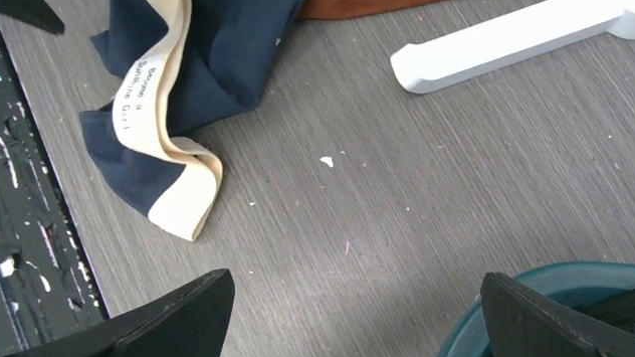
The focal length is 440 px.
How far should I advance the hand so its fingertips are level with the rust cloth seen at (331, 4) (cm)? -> About 25.0 cm.
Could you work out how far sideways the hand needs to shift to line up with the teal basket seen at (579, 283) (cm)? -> Roughly 11.0 cm to the right for the teal basket seen at (579, 283).
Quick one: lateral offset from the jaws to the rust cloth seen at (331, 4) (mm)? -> Estimate: 19 mm to the left.
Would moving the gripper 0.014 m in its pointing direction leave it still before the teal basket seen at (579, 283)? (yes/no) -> Yes
